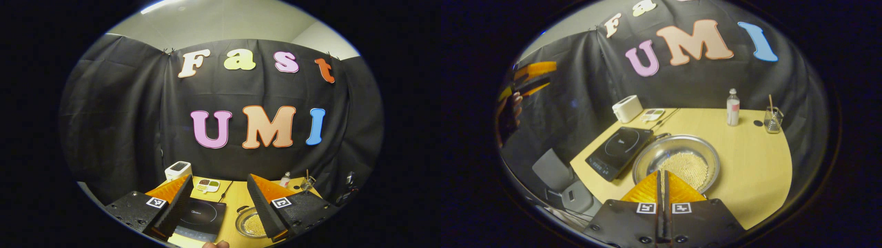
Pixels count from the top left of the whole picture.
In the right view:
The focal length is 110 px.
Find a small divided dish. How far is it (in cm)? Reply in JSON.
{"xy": [651, 114], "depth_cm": 79.1}
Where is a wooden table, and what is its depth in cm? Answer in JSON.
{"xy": [751, 162], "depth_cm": 28.3}
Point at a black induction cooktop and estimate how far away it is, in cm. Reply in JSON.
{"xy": [620, 146], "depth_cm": 47.9}
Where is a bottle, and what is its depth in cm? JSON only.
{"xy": [733, 107], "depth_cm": 41.9}
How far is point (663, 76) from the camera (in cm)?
66.1
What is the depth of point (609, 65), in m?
0.773
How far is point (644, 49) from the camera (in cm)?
56.3
